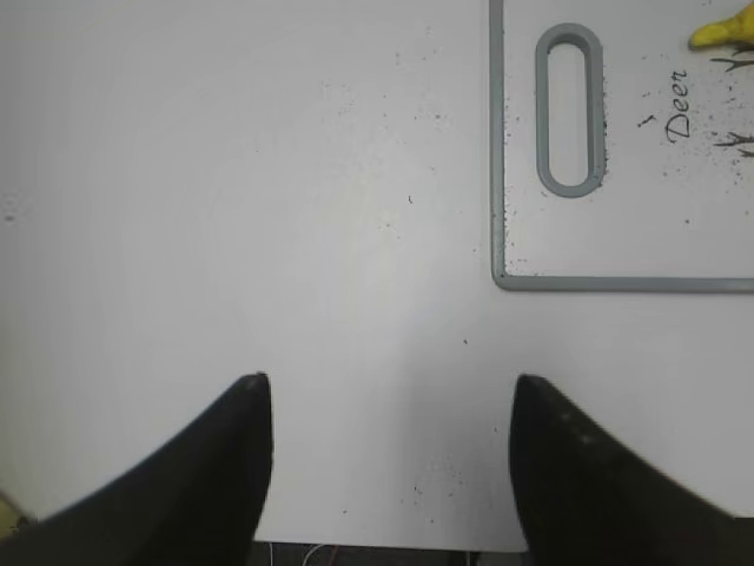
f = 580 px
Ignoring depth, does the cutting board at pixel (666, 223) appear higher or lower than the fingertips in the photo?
higher
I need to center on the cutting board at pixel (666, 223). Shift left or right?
right
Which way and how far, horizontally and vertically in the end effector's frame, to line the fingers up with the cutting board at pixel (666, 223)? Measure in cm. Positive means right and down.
16.7, 2.7
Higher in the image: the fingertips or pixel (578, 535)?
the fingertips
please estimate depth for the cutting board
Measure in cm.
35.0
